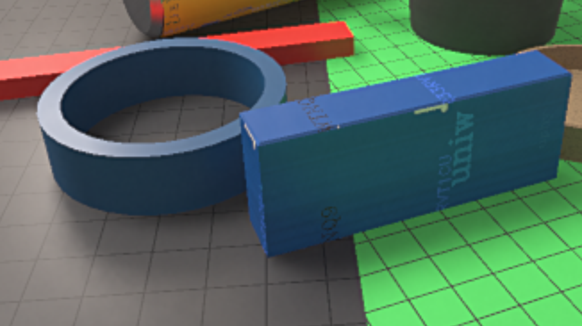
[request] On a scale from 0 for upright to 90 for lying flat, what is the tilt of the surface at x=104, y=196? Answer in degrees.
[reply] 0
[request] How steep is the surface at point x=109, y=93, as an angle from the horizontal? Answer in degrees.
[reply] 90
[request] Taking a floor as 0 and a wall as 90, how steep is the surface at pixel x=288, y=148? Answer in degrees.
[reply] 89
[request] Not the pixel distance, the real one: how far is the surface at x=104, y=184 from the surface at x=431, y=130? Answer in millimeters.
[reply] 110
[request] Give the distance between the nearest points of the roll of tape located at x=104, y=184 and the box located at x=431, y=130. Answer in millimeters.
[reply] 16
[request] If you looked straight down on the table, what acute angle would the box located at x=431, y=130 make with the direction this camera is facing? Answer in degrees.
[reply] 73
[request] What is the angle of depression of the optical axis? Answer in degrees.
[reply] 34
